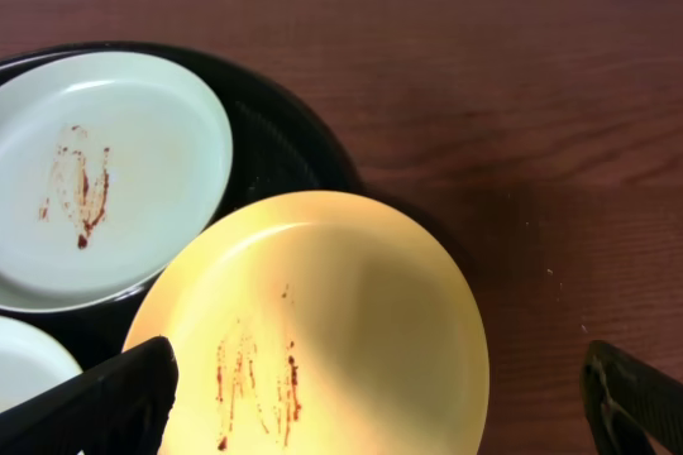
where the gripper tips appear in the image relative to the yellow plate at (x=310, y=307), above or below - Below.
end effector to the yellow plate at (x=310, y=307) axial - 0.11 m.
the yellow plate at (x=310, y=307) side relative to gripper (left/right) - Left.
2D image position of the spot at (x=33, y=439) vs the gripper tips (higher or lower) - Lower.
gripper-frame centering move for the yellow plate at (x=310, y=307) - Left by 0.04 m, down by 0.06 m.
